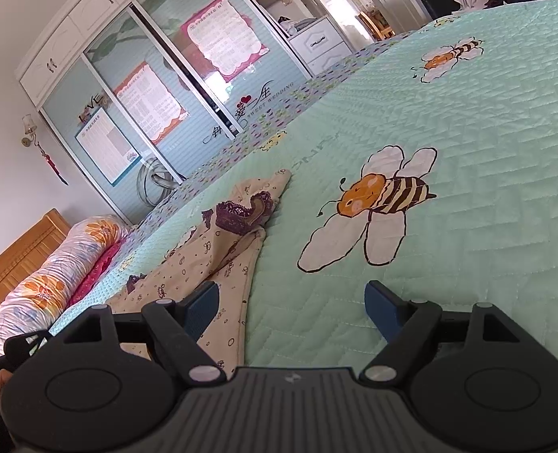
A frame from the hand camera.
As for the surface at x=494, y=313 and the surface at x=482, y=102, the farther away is the surface at x=482, y=102.
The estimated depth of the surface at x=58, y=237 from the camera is 1586 mm.
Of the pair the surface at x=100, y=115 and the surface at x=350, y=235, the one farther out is the surface at x=100, y=115.
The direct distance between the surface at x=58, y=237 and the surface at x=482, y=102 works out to 2154 mm.
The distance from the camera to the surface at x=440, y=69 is 336 mm.
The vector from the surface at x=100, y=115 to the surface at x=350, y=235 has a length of 2717 mm.
